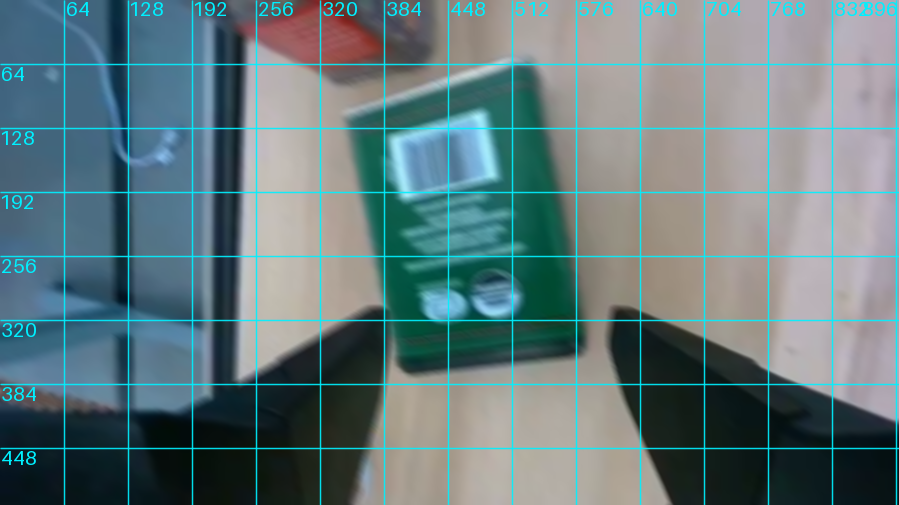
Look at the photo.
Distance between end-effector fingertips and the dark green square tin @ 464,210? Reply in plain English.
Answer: Distance is 37 millimeters.
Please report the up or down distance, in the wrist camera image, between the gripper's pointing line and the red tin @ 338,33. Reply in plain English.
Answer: You need 71 millimeters up.
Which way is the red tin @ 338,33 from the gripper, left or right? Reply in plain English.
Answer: Left, as far as I can tell.
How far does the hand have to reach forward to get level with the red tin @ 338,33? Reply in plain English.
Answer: 41 millimeters forward.
